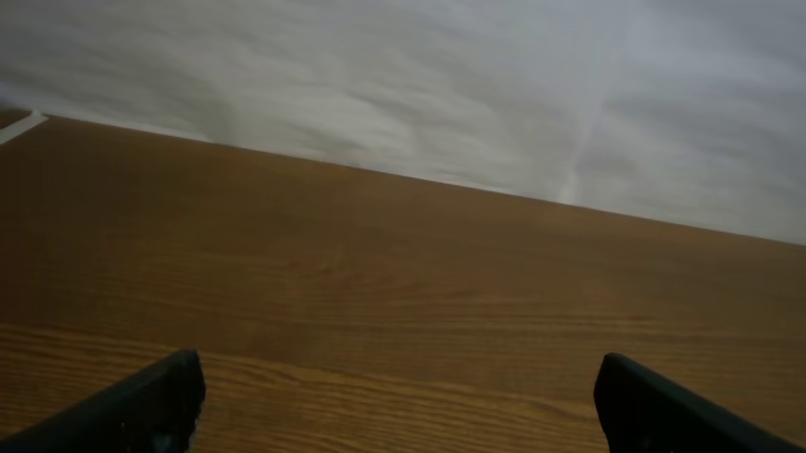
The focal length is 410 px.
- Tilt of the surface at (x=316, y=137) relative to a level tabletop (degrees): 88
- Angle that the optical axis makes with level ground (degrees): 30
